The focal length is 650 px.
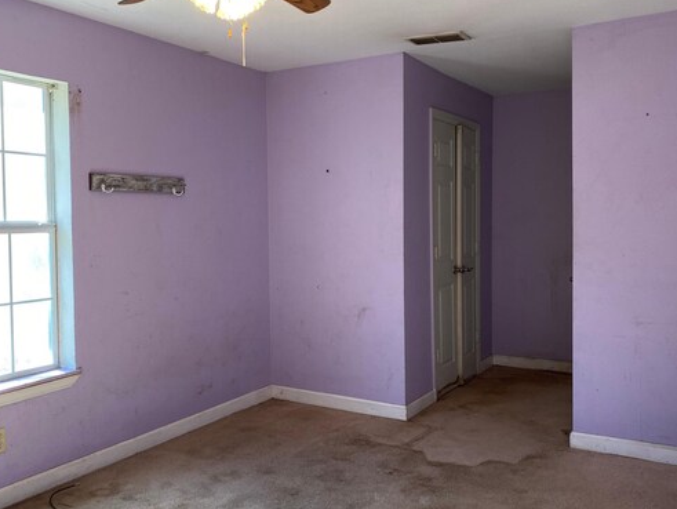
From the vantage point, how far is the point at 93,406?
3.57 metres

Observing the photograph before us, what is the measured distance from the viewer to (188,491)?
3.31 meters

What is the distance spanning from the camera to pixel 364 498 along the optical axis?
3.25m

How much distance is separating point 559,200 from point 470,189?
820 mm

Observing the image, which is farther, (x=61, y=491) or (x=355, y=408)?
(x=355, y=408)

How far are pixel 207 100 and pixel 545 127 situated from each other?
123 inches

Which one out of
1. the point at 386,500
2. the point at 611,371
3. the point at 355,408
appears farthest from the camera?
the point at 355,408

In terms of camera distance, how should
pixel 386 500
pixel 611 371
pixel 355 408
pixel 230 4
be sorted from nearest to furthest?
1. pixel 230 4
2. pixel 386 500
3. pixel 611 371
4. pixel 355 408

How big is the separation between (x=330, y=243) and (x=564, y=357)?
255 cm

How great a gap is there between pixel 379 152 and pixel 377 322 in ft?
3.87

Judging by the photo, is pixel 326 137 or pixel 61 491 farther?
pixel 326 137

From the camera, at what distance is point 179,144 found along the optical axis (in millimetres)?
4104

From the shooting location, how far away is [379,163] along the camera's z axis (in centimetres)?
448

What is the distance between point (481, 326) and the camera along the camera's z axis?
234 inches

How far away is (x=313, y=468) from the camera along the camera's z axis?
363 centimetres

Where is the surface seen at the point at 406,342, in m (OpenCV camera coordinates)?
(0.46, 0.61, 4.49)

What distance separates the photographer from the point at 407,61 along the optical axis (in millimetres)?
4420

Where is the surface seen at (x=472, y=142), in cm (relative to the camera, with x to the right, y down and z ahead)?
(116, -97, 566)

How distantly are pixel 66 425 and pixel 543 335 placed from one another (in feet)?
13.6

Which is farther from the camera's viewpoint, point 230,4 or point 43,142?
point 43,142

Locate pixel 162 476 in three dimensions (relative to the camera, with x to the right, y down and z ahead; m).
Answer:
(-0.96, 1.21, 3.50)

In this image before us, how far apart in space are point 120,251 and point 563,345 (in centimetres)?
398

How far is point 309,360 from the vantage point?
4.85 meters
